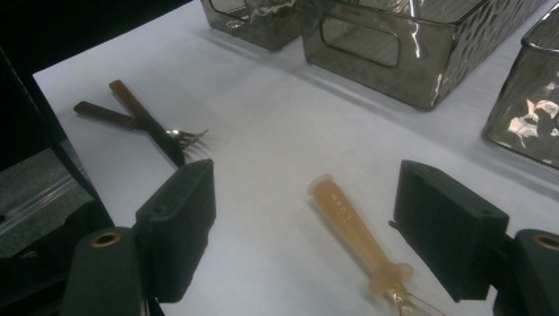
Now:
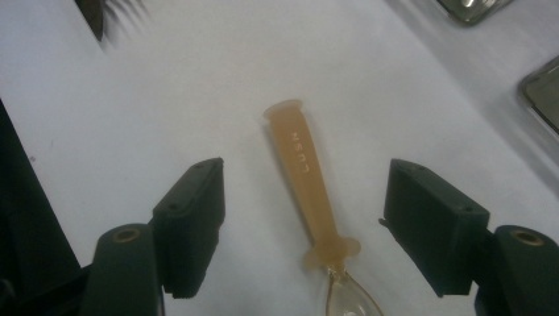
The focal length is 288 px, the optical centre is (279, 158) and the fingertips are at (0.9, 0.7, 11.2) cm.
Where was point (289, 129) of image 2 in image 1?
[329, 194]
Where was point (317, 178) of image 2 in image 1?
[359, 221]
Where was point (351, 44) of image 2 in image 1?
[354, 137]
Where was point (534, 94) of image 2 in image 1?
[495, 137]
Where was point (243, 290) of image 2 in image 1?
out of view
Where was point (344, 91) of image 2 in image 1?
[360, 166]
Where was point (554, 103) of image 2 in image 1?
[514, 139]
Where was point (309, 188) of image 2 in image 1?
[355, 230]
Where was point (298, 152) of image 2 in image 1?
[339, 206]
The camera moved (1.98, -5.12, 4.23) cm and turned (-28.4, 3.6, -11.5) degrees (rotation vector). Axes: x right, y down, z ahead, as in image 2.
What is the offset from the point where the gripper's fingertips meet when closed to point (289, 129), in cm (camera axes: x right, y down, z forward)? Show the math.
Same point in image 1: (329, 194)
Lens distortion: small
Without the rotation = (329, 194) rotated by (28.4, -3.6, 11.5) degrees = (319, 55)
Disparity in y = 55 - 129 = -74 px
Pixels from centre = 55 - 158 = -103 px
Depth = (focal length * move down - pixels from centre * move ahead) / disparity = (288 * (-5.12) - (-103) * 4.23) / (-74) = (-1474.56 - (-435.69)) / (-74) = -1038.87 / (-74) = 14.0 cm
Right of the camera = (x - centre x) * depth / focal length = (289 - 279) * 14.0 / 288 = 0.5 cm
Down from the camera = (y - centre y) * depth / focal length = (129 - 158) * 14.0 / 288 = -1.4 cm
From the fingertips = (right, down, depth) - fingertips = (0.5, -1.4, 14.0) - (0.9, 0.7, 11.2) = (-0.4, -2.1, 2.8) cm
If I closed now, would that point be between the fingertips? no
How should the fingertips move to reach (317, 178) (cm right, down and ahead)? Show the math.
Same point in image 1: (359, 221)
Lens distortion: small
Without the rotation = (359, 221) rotated by (28.4, -3.6, 11.5) degrees = (340, 89)
Disparity in y = 89 - 178 = -89 px
Pixels from centre = 89 - 158 = -69 px
Depth = (focal length * move down - pixels from centre * move ahead) / disparity = (288 * (-5.12) - (-69) * 4.23) / (-89) = (-1474.56 - (-291.87)) / (-89) = -1182.69 / (-89) = 13.3 cm
Right of the camera = (x - centre x) * depth / focal length = (317 - 279) * 13.3 / 288 = 1.8 cm
Down from the camera = (y - centre y) * depth / focal length = (178 - 158) * 13.3 / 288 = 0.9 cm
From the fingertips = (right, down, depth) - fingertips = (1.8, 0.9, 13.3) - (0.9, 0.7, 11.2) = (0.9, 0.2, 2.1) cm
If I closed now, would that point be between the fingertips? no
